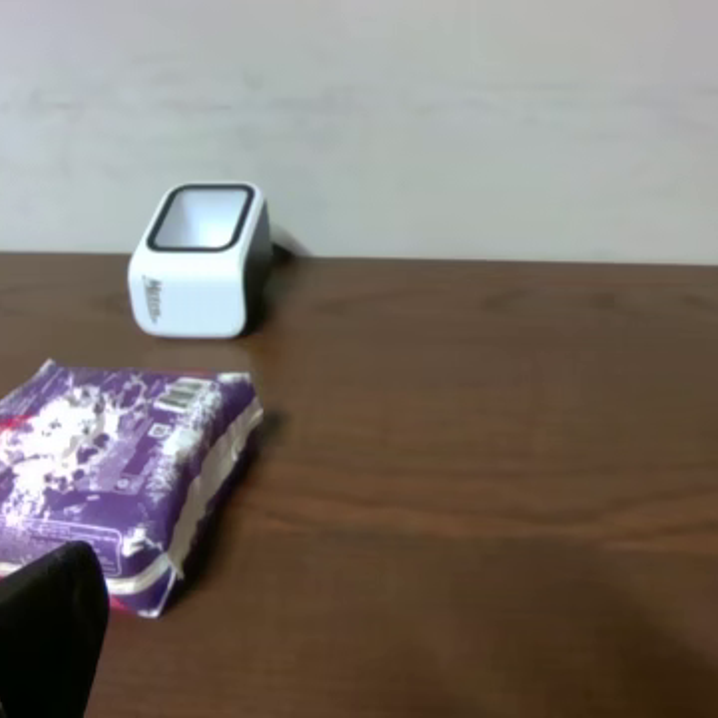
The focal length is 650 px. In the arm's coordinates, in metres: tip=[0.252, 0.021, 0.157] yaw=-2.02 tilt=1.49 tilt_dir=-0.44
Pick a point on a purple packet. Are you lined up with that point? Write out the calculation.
Purple packet: at (96, 461)
Spot straight below the gripper: below the image
Gap right in the image: about -0.144 m
Gap up in the image: about 0.156 m
Image right, in the arm's axes = (cos(yaw), sin(yaw)) = (cos(-2.02), sin(-2.02)) = (-0.434, -0.901)
Image up, in the arm's axes = (-sin(yaw), cos(yaw)) = (0.901, -0.434)
Move = gap right * image right + gap up * image up = -0.144 * (-0.434, -0.901) + 0.156 * (0.901, -0.434) = (0.203, 0.062) m
Target = tip + move = (0.252, 0.021) + (0.203, 0.062) = (0.455, 0.083) m
Distance to move = sqrt(0.203^2 + 0.062^2) = 0.212 m
Lined up (within 0.02 m)? 0.212 >= 0.02, so no
